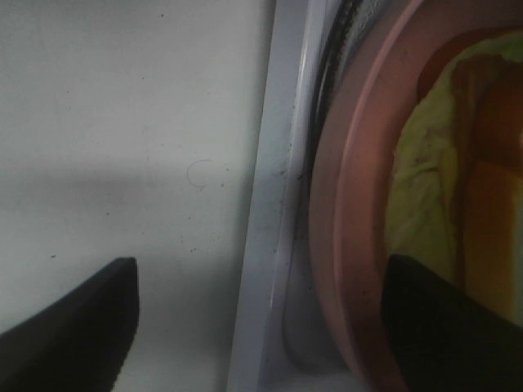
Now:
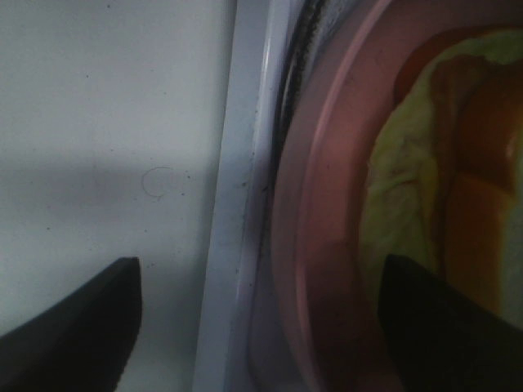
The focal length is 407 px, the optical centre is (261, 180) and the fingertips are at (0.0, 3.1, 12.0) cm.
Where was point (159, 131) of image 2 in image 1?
[203, 127]
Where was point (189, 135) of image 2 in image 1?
[229, 131]
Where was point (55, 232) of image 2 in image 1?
[113, 217]
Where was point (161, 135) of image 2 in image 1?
[204, 130]
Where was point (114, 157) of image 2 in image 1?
[164, 150]
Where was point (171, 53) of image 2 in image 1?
[215, 55]
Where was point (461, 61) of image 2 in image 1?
[479, 60]
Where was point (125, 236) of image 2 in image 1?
[171, 222]
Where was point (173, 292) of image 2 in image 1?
[213, 276]
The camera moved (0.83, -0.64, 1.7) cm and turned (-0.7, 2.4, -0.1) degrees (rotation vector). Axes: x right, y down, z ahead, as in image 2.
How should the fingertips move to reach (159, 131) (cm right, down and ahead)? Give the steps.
Same point in image 1: (203, 127)
Lens distortion: small
With the camera's turn undone = (203, 127) rotated by (0.7, -2.4, 0.1) degrees = (185, 121)
Disparity in x = 185 - 159 = 26 px
Pixels from centre = 185 - 261 = -76 px
Depth = (focal length * move right - pixels from centre * move ahead) / disparity = (407 * 0.83 - (-76) * 1.7) / 26 = (337.81 - (-129.2)) / 26 = 467.01 / 26 = 18.0 cm
Right of the camera = (x - centre x) * depth / focal length = (159 - 261) * 18.0 / 407 = -4.5 cm
Down from the camera = (y - centre y) * depth / focal length = (131 - 180) * 18.0 / 407 = -2.2 cm
From the fingertips = (right, down, depth) - fingertips = (-4.5, -2.2, 18.0) - (0.0, 3.1, 12.0) = (-4.5, -5.3, 6.0) cm
Would closing now pinch that exact spot? no
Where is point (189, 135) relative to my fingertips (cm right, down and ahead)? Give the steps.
Same point in image 1: (229, 131)
Lens distortion: small
With the camera's turn undone = (229, 131) rotated by (0.7, -2.4, 0.1) degrees = (212, 126)
Disparity in x = 212 - 189 = 23 px
Pixels from centre = 212 - 261 = -49 px
Depth = (focal length * move right - pixels from centre * move ahead) / disparity = (407 * 0.83 - (-49) * 1.7) / 23 = (337.81 - (-83.3)) / 23 = 421.11 / 23 = 18.3 cm
Right of the camera = (x - centre x) * depth / focal length = (189 - 261) * 18.3 / 407 = -3.2 cm
Down from the camera = (y - centre y) * depth / focal length = (135 - 180) * 18.3 / 407 = -2.0 cm
From the fingertips = (right, down, depth) - fingertips = (-3.2, -2.0, 18.3) - (0.0, 3.1, 12.0) = (-3.2, -5.1, 6.3) cm
Would closing now pinch that exact spot? no
